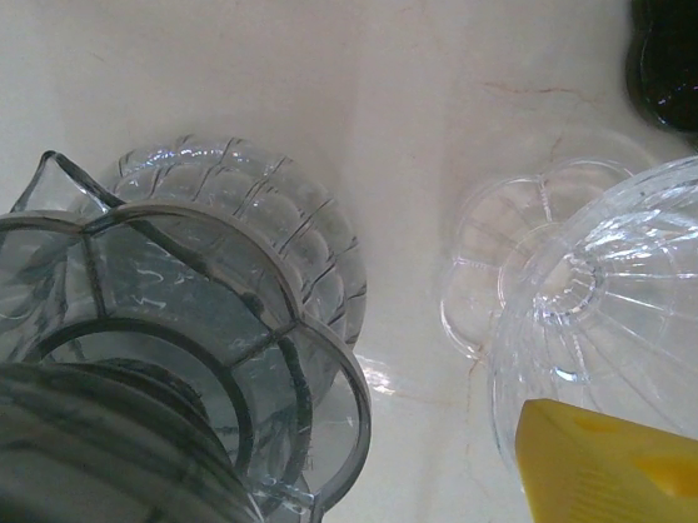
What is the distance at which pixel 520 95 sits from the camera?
0.599 ft

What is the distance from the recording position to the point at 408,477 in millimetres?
224

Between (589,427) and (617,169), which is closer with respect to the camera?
(589,427)

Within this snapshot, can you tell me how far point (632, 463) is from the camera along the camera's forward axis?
2.75 inches

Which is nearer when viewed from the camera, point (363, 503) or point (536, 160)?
point (536, 160)

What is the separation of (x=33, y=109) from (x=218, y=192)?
7.4cm

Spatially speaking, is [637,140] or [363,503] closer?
[637,140]

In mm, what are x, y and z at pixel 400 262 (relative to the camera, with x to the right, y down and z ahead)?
(20, 0, 197)

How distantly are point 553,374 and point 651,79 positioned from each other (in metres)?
0.12

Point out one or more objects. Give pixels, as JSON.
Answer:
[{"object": "clear glass dripper", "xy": [623, 285]}]

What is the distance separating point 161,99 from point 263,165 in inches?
1.72

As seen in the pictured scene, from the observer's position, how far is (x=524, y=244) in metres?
0.20

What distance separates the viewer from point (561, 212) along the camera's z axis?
0.20 metres

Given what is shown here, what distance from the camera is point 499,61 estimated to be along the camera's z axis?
179mm

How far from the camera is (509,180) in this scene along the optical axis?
0.626 feet

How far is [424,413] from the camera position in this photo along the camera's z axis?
215mm

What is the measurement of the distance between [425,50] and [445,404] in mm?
144

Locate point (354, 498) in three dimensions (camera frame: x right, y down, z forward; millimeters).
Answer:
(2, 107, 225)
